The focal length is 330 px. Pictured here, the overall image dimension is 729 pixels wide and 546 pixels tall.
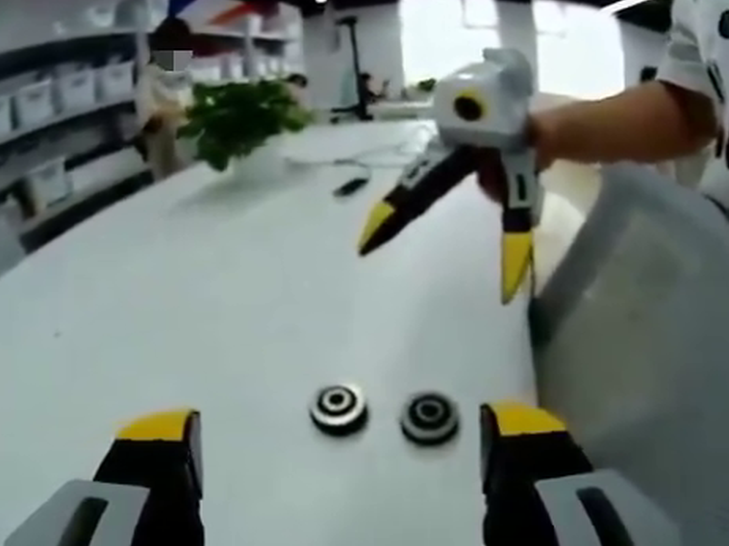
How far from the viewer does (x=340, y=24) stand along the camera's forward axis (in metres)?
1.764

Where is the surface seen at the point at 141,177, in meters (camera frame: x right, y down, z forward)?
(-1.763, -0.747, 2.156)

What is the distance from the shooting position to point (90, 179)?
1700 mm

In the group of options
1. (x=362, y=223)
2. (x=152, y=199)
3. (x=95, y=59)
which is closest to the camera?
(x=362, y=223)

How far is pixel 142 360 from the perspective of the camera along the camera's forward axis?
0.302 meters

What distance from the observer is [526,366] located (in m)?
0.273

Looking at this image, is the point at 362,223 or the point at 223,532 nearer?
the point at 223,532

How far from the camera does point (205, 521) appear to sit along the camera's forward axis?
16.5 centimetres

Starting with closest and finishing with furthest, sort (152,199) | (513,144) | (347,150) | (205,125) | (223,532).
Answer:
(223,532) → (513,144) → (205,125) → (152,199) → (347,150)

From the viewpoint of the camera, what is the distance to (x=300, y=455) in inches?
8.63

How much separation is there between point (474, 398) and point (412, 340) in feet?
0.292

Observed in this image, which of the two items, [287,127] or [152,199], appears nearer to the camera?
[287,127]

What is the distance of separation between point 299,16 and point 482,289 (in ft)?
15.818

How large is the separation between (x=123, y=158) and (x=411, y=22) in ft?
13.815

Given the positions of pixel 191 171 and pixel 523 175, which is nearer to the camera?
pixel 523 175

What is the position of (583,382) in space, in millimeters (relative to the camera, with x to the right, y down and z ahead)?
(194, 98, 239)

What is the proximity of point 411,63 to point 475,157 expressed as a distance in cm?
486.8

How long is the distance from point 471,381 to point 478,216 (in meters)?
0.361

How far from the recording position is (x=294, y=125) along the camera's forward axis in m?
0.760

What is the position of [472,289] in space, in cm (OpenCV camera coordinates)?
(12.7, 2.0, 38.0)

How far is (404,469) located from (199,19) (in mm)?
3893

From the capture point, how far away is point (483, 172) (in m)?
0.285

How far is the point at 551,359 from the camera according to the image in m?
0.302
